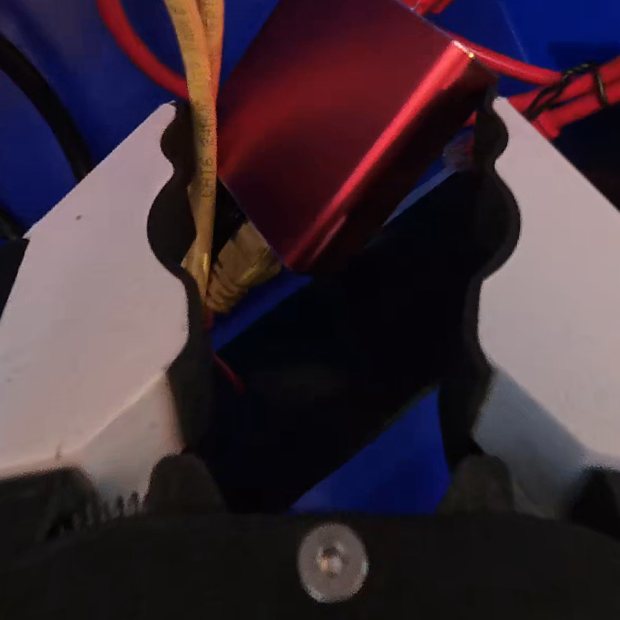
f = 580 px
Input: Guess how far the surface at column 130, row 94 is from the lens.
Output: 6.4 inches
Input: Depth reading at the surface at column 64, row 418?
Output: 2.8 inches
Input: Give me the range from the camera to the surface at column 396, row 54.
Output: 4.7 inches
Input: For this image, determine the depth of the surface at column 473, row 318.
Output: 3.1 inches
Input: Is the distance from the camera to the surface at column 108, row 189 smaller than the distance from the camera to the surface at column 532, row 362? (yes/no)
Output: no
